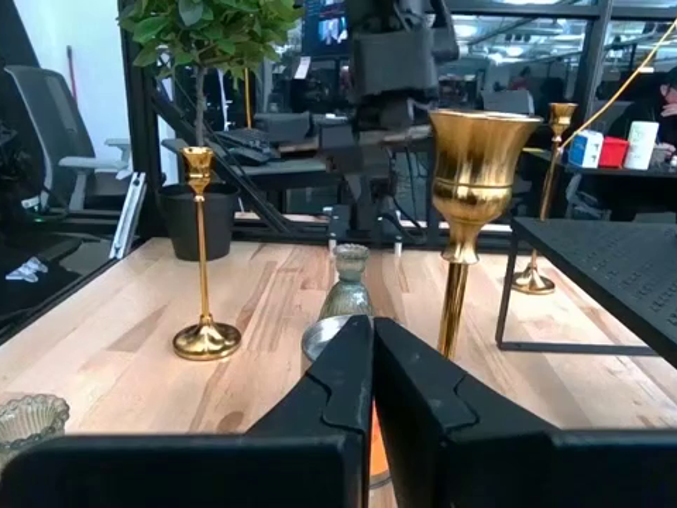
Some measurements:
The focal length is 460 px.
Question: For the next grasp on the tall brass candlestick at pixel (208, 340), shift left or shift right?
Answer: left

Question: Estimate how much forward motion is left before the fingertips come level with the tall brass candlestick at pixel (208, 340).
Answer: I'd say 29.7 centimetres.

